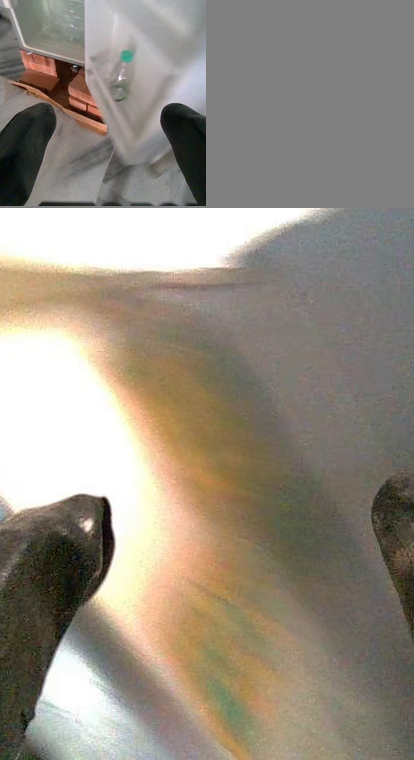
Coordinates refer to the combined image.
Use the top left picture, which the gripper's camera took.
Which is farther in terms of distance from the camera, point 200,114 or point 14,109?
point 14,109

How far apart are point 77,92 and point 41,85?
0.825ft

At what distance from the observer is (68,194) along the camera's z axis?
0.669 meters

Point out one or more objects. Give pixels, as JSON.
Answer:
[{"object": "green cap", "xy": [126, 56]}]

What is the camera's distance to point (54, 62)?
830mm

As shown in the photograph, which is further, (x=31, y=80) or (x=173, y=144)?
(x=31, y=80)

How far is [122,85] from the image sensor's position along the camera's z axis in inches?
19.20

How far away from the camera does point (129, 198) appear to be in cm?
68.1

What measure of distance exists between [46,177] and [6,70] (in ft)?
2.178

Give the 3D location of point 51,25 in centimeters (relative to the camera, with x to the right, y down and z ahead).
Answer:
(-22.4, -34.1, 75.6)

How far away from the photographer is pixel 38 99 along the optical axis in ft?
2.967

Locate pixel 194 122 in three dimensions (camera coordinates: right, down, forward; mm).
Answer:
(39, 8, 75)

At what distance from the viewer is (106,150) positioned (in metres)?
0.782

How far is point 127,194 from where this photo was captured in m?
0.688

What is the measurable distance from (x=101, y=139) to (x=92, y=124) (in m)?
0.085

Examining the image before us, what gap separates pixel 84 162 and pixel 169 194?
36.2 cm

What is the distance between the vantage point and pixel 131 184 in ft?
2.332

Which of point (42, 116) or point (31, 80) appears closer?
point (42, 116)
